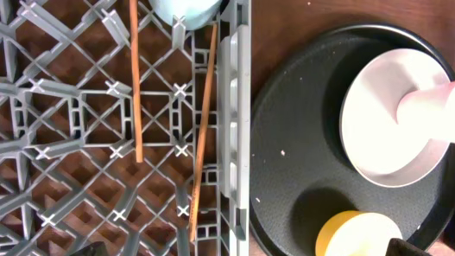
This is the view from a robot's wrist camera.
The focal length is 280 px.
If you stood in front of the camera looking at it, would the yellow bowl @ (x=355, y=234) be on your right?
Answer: no
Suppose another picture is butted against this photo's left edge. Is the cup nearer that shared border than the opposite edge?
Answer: no
